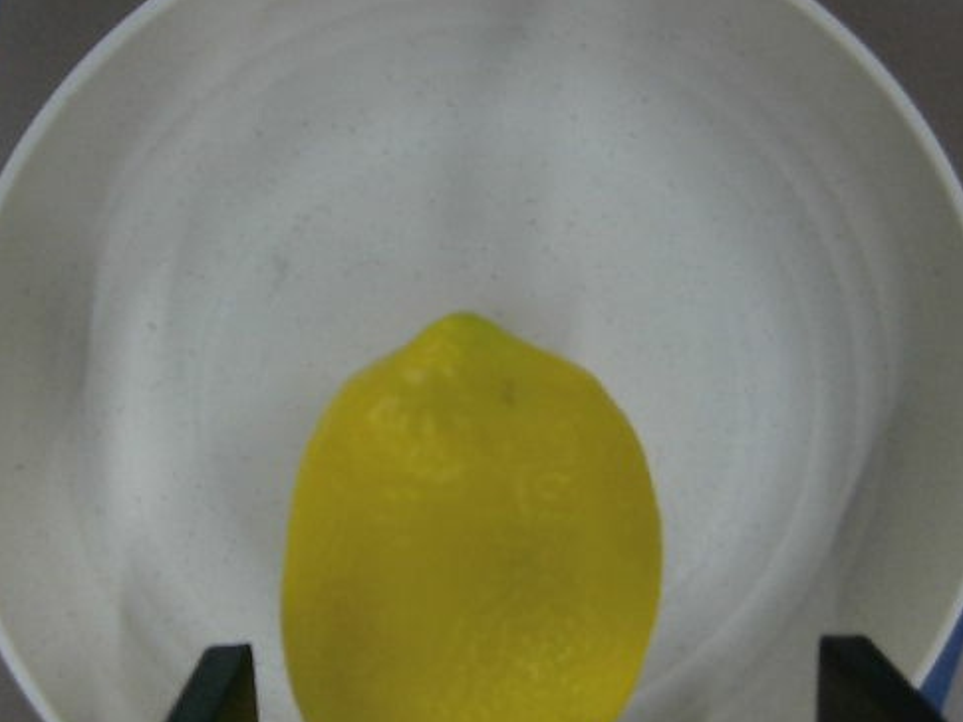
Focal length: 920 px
(1) Give the horizontal offset in the image from the fingertips to the shallow round cream plate seen at (545, 112). Measure in m.
Solution: 0.005 right
(2) What is the full left/right, up/down, forward/back move of the jaws toward the yellow lemon seen at (473, 572) in m?
Solution: 0.010 left / 0.025 up / 0.023 back
(3) Along the gripper's pointing direction, how far is the fingertip plane from the shallow round cream plate seen at (545, 112) in m?
Solution: 0.035
